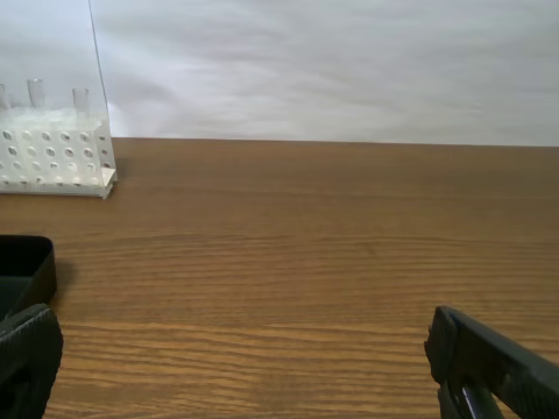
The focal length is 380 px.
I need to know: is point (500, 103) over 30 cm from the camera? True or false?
True.
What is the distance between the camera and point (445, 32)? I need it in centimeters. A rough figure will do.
55 cm, roughly.
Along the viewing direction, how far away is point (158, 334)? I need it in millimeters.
I'd estimate 290 mm.
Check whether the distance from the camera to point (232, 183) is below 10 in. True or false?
False.
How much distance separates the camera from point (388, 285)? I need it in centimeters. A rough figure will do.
Estimated at 36 cm.
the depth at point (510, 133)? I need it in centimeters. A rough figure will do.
Its depth is about 65 cm.
